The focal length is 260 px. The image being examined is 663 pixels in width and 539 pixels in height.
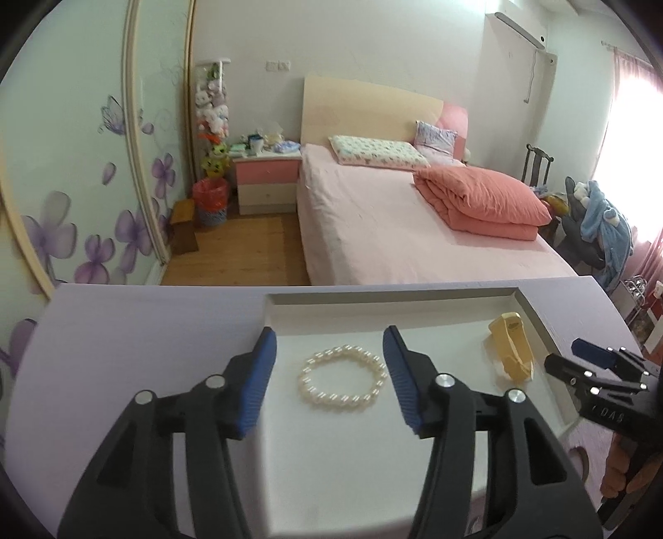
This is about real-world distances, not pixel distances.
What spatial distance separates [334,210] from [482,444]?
101.1cm

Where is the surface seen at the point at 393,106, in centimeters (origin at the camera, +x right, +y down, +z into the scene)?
(49.6, -130.1, 167.4)

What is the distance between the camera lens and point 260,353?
0.094 metres

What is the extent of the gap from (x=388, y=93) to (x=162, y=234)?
1904mm

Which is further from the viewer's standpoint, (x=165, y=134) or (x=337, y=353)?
(x=165, y=134)

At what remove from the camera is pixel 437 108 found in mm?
1704

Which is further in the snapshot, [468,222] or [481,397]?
[468,222]

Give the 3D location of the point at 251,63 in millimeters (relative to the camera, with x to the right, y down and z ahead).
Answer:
(-578, -1511, 1329)

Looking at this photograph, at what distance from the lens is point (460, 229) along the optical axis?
3.551 ft

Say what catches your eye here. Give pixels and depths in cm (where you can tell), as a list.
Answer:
- pearl bracelet (342, 384)
- watch (511, 350): 20.9 cm
- white tray (442, 359): 23.0 cm

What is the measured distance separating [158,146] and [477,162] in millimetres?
2764

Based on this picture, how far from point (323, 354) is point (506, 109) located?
2.964 metres

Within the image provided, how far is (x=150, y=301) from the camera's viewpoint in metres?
0.243

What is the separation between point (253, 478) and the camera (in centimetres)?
13.5

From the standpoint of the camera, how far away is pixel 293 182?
5.560 ft

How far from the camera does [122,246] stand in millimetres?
869

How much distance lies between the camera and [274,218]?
1.787 metres

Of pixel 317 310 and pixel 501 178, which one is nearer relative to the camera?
pixel 317 310
